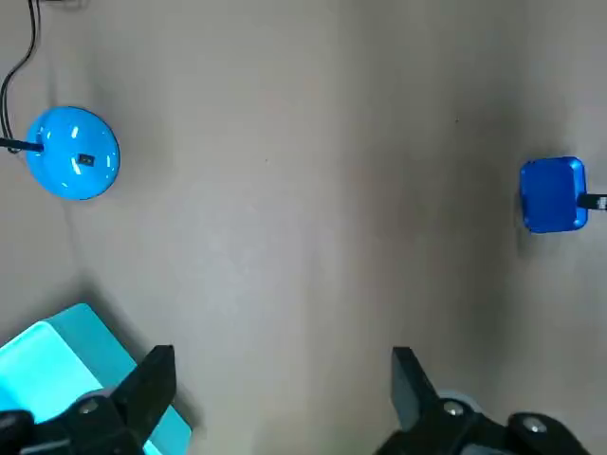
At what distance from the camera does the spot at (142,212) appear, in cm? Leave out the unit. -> 58.8
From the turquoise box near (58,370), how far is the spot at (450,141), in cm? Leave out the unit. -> 75.6
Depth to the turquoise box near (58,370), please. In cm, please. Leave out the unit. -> 62.8
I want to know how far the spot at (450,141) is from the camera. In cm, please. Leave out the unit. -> 57.1
